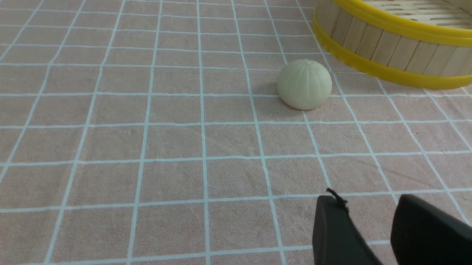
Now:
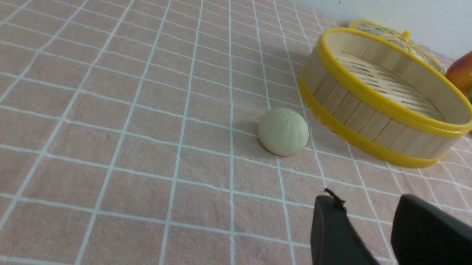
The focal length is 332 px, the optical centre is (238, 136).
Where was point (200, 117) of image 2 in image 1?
[217, 90]
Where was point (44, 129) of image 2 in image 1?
[72, 138]
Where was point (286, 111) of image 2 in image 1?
[302, 63]
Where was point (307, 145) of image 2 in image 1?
[333, 92]
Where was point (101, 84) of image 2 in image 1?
[115, 82]
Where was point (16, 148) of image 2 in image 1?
[51, 162]
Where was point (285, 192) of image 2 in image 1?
[318, 146]
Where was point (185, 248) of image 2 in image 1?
[227, 222]
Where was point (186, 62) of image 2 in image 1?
[192, 39]
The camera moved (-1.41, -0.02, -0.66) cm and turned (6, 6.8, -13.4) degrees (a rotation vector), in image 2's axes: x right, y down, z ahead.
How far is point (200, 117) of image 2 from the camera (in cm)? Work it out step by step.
Same point in image 1: (217, 90)
Lens distortion: small
Without the rotation = (217, 90) rotated by (-6, -6.8, 13.4) degrees = (185, 116)
Disparity in x = 185 − 200 = -15 px
Pixels from centre = 185 − 238 = -53 px
Depth = (focal length × move right − pixels from centre × move ahead) / disparity = (332 × (-1.41) − (-53) × (-0.66)) / (-15) = (-468.12 − 34.98) / (-15) = -503.1 / (-15) = 33.5 cm
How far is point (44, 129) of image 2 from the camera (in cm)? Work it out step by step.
Same point in image 1: (72, 138)
Lens distortion: small
Without the rotation = (72, 138) rotated by (-6, -6.8, 13.4) degrees = (20, 128)
Disparity in x = 20 − 44 = -24 px
Pixels from centre = 20 − 238 = -218 px
Depth = (focal length × move right − pixels from centre × move ahead) / disparity = (332 × (-1.41) − (-218) × (-0.66)) / (-24) = (-468.12 − 143.88) / (-24) = -612 / (-24) = 25.5 cm
